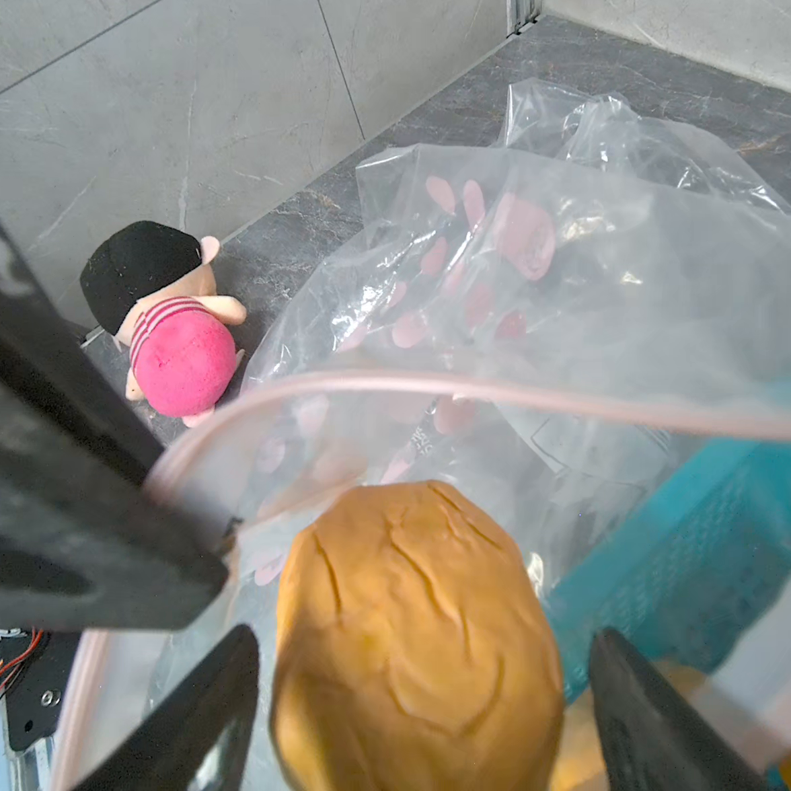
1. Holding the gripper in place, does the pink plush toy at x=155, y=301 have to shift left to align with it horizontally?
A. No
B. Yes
A
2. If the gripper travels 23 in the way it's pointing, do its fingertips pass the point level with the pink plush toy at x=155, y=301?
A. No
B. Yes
B
